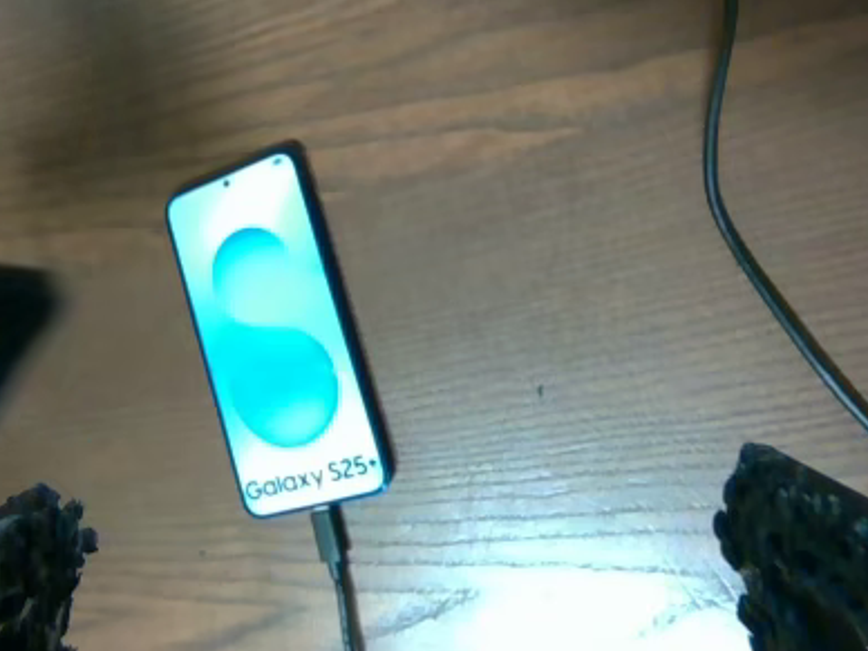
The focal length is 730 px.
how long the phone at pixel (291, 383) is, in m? 0.16 m end to end.
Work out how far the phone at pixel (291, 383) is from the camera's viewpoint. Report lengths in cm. About 33 cm from the camera.
